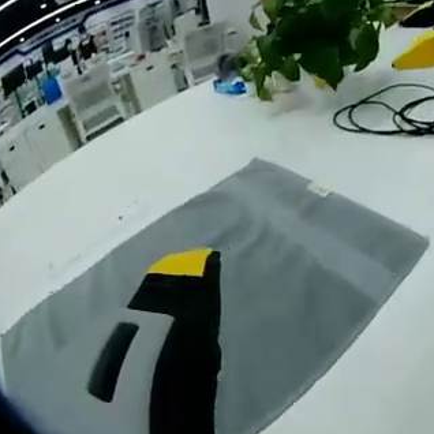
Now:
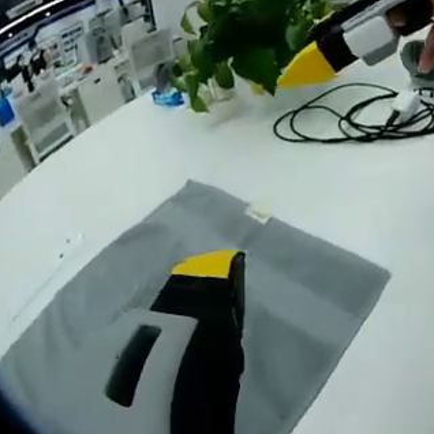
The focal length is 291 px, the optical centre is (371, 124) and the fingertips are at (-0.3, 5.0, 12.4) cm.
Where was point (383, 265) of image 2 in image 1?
[424, 235]
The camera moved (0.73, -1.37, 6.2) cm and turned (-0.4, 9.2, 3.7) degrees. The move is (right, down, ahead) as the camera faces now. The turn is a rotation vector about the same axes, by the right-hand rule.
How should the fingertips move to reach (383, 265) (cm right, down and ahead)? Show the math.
Same point in image 1: (424, 235)
Lens distortion: too large to triangulate
Depth by eye ≈ 26.4 cm
Right of the camera ≈ 1.2 cm
Down from the camera ≈ 14.0 cm
From the fingertips = (right, down, depth) - fingertips = (1.2, 14.0, 26.4) - (-0.3, 5.0, 12.4) = (1.5, 9.0, 14.0) cm
Between the fingers? no
